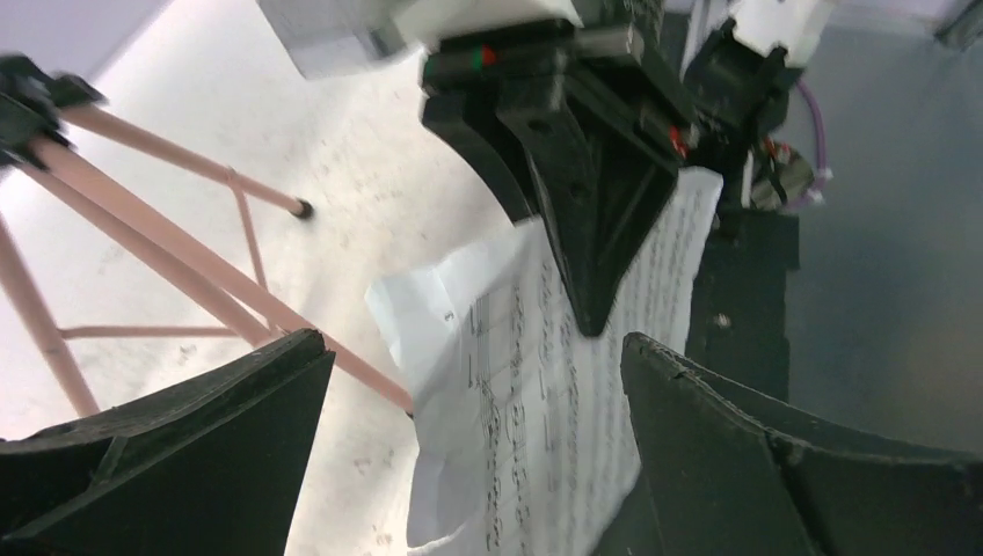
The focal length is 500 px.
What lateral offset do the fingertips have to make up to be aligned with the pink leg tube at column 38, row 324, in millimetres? left by 266mm
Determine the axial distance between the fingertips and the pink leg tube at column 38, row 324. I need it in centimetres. about 8.5cm
